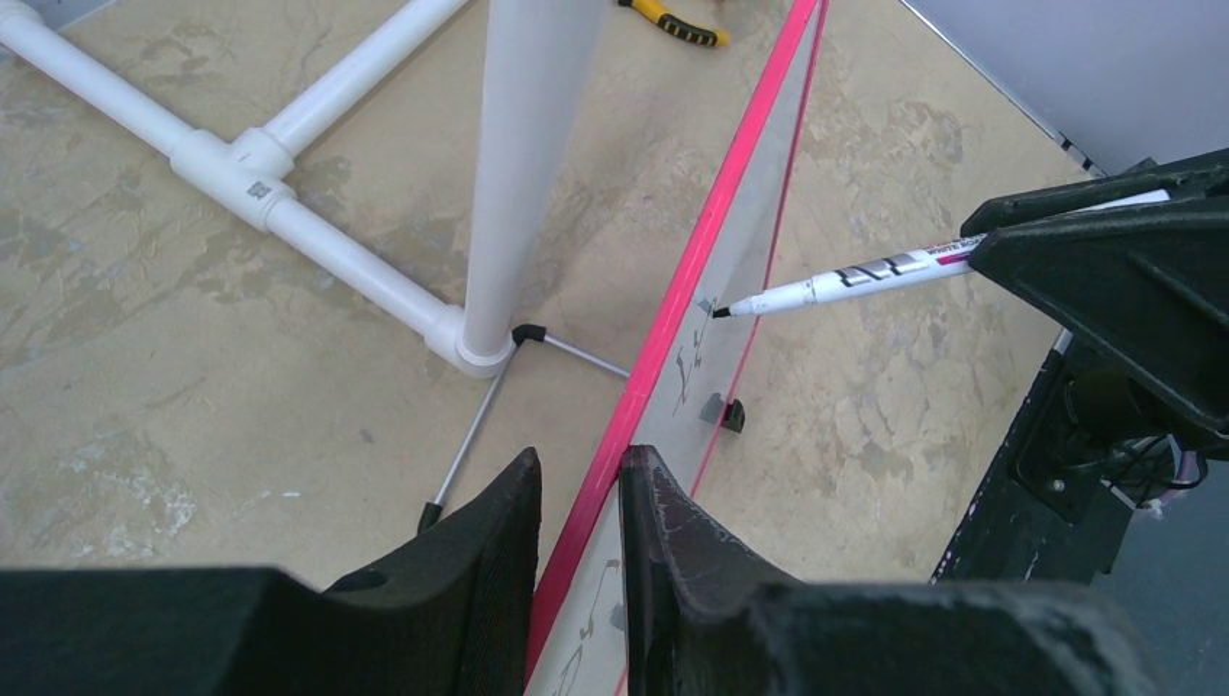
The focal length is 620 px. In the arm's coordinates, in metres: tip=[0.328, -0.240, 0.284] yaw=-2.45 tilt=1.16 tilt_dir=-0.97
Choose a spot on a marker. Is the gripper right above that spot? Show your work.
Marker: at (936, 261)
Going straight down, the gripper lands at: (590, 455)
Gap right in the image ≈ 0.102 m
Gap up in the image ≈ 0.060 m
Image right, in the arm's axes = (cos(yaw), sin(yaw)) = (cos(-2.45), sin(-2.45)) = (-0.770, -0.638)
Image up, in the arm's axes = (-sin(yaw), cos(yaw)) = (0.638, -0.770)
Move = gap right × image right + gap up × image up = 0.102 × (-0.770, -0.638) + 0.060 × (0.638, -0.770) = (-0.040, -0.111) m
Goal = tip + move = (0.328, -0.240) + (-0.040, -0.111) = (0.288, -0.351) m
Length of the move = √((-0.040)² + (-0.111)²) = 0.118 m
Lined up (within 0.02 m)? 0.118 ≥ 0.02, so no
